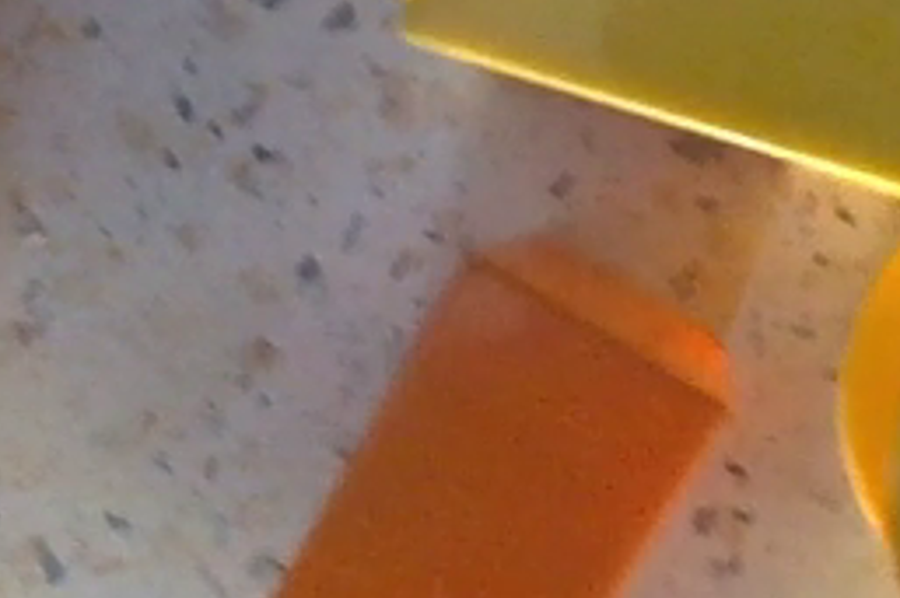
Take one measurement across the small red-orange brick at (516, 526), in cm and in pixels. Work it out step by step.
Real span ≈ 1.8 cm
Edges: (368, 436), (619, 590)
Span in the image = √((619 − 368)² + (590 − 436)²) = 294 px
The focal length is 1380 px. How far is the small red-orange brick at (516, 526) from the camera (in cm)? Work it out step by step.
Distance from the camera = focal length × real span ÷ span in the image = 1380 × 1.8 ÷ 294 = 8.4 cm
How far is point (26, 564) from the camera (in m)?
0.13
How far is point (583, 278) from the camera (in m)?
0.10
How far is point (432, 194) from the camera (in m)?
0.12
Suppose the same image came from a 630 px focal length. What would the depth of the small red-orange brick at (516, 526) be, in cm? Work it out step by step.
Distance from the camera = focal length × real span ÷ span in the image = 630 × 1.8 ÷ 294 = 3.9 cm
